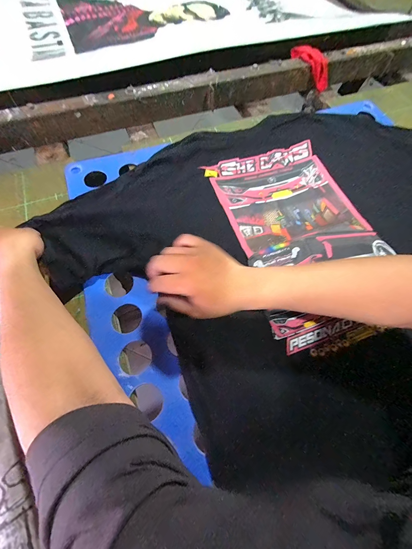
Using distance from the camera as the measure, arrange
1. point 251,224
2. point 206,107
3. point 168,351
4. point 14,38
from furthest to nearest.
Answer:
point 14,38 → point 206,107 → point 251,224 → point 168,351

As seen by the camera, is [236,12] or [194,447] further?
[236,12]

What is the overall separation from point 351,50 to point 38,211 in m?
0.82

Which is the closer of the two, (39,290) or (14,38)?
(39,290)

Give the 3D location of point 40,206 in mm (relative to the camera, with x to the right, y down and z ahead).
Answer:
(-280, -115, 399)

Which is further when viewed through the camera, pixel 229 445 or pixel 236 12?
pixel 236 12

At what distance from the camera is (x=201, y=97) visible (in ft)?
1.73

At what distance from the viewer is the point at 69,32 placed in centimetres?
65.6

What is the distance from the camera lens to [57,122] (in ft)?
1.53

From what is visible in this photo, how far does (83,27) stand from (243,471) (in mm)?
1087

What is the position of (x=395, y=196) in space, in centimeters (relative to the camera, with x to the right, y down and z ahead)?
(34.4, -14.1, 42.9)

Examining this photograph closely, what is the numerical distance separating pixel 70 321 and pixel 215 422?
7.55 inches

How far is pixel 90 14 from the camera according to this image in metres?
0.71

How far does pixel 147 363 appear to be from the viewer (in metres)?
0.30

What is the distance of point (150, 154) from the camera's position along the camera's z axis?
1.465 ft

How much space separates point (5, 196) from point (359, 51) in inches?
34.10

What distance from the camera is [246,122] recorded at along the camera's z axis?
513 millimetres

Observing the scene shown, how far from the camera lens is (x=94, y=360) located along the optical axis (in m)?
0.21

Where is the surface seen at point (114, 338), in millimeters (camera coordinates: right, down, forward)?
(-121, 85, 310)

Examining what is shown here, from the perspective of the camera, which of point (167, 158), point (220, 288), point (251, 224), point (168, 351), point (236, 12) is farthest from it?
point (236, 12)

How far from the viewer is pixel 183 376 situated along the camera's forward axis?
0.29 meters

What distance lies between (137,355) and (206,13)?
1043mm

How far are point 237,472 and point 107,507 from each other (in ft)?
0.54
